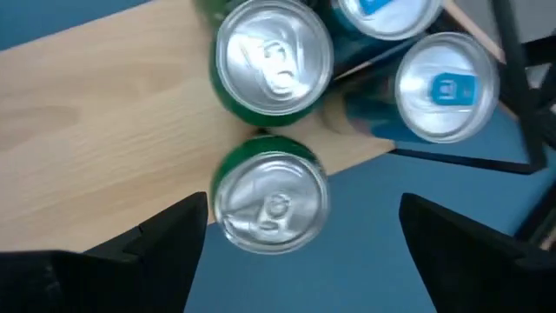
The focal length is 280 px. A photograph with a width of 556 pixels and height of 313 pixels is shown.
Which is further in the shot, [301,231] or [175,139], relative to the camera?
[175,139]

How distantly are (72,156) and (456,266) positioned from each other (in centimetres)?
27.4

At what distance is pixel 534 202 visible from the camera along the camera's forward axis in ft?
1.05

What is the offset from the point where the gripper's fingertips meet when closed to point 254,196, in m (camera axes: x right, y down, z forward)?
(-0.022, -0.002, 0.016)

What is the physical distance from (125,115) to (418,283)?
34.7cm

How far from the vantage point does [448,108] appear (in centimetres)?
13.1

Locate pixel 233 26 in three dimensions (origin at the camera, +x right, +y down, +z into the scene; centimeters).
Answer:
(-2.1, -5.8, 12.4)

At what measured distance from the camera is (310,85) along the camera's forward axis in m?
0.13

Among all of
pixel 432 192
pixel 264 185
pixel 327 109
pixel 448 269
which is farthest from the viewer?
pixel 432 192

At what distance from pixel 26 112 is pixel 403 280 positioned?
1.305 feet

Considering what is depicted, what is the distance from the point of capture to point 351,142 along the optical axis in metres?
0.26

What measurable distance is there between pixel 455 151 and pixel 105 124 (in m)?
0.35

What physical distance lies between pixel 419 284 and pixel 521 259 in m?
0.30

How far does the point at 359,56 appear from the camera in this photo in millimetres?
147

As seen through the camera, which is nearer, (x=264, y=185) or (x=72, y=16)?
(x=264, y=185)

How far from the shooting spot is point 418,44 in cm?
12.5

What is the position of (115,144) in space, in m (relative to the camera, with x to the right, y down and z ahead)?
(-0.139, -0.012, 0.236)

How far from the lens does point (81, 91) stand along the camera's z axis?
22.9 cm

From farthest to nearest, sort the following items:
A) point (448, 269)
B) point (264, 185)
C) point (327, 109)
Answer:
point (327, 109) > point (264, 185) > point (448, 269)

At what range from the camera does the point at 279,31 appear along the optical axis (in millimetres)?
127

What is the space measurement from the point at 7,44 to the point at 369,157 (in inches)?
13.85

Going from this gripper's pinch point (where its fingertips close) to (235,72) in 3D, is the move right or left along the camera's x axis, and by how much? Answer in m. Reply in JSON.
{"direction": "left", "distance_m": 0.031}

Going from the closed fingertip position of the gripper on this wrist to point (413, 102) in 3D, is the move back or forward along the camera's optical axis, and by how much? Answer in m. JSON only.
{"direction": "forward", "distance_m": 0.021}

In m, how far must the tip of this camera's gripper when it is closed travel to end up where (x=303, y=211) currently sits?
0.02

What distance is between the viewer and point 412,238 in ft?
0.32

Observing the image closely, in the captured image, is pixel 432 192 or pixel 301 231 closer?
pixel 301 231

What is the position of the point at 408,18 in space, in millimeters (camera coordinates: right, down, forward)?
(56, -61, 123)
